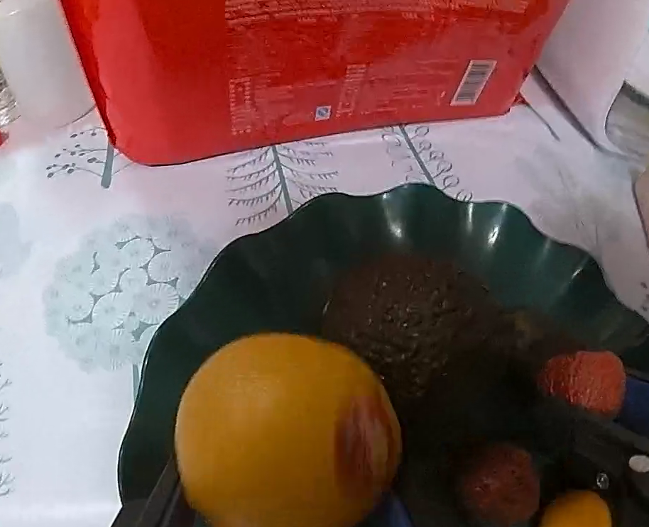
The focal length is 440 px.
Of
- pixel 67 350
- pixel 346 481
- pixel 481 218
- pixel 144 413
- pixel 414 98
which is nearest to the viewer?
pixel 346 481

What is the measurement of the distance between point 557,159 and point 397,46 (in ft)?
0.492

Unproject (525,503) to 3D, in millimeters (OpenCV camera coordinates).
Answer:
(70, 76, 119)

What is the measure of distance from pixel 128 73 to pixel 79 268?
0.100 meters

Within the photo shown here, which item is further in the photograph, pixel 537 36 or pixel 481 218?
pixel 537 36

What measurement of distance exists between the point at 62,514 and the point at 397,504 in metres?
0.135

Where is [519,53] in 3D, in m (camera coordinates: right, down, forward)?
(0.126, -0.141, 0.240)

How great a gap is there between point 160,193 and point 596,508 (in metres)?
0.251

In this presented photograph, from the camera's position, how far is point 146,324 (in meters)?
0.181

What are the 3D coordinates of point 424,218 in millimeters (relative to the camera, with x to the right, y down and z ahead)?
(46, -22, 199)

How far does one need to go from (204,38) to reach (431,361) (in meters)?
0.159

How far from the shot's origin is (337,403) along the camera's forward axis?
8.3cm

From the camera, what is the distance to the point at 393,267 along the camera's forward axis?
5.38 inches

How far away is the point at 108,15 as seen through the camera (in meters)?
0.145

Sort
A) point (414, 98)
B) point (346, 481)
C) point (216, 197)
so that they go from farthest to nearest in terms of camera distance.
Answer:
point (414, 98) > point (216, 197) > point (346, 481)

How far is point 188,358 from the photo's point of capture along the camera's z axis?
150mm

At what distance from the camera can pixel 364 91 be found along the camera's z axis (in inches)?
9.29

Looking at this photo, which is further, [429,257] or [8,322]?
[8,322]

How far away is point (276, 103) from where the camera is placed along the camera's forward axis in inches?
8.77

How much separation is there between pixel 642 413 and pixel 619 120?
27.5cm

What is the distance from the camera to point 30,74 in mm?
229

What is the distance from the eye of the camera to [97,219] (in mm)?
215

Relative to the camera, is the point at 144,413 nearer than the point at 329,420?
No
